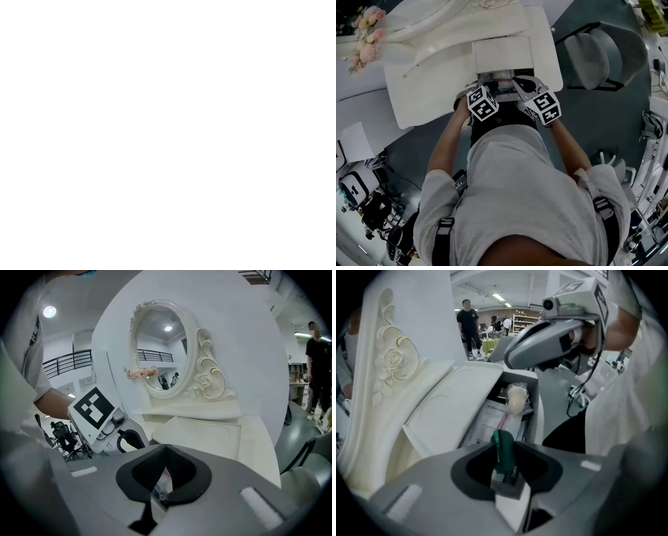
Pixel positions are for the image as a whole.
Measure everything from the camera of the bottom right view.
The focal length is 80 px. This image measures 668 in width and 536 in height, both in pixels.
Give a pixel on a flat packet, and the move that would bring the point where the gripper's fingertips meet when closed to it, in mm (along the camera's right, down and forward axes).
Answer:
(489, 426), offset (-39, -5, 51)

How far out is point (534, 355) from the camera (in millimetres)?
71

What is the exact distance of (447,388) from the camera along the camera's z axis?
6.36 inches

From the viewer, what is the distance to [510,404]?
0.154m

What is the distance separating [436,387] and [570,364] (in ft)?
0.982

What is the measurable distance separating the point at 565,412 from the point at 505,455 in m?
1.606

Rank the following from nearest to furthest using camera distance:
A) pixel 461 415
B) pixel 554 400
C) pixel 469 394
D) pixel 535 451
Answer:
pixel 535 451 → pixel 461 415 → pixel 469 394 → pixel 554 400

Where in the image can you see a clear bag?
(516, 398)

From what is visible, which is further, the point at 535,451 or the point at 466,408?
the point at 466,408

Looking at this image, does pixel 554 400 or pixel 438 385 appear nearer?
pixel 438 385

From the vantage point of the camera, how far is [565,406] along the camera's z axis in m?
1.279

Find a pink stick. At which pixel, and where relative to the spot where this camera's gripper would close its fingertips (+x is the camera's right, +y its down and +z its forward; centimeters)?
(503,422), offset (-1.0, -1.4, 5.2)

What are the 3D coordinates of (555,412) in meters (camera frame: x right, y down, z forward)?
(0.903, 0.165, 1.226)

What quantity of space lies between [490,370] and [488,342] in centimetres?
292.9

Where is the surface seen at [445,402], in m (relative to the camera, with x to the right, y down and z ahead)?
(-0.120, -0.002, 0.138)

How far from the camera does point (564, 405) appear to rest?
4.272ft

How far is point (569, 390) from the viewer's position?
4.928 feet

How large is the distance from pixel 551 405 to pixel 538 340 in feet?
4.943

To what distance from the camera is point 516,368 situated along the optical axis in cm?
8.5

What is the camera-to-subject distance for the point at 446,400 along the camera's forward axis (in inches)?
5.55
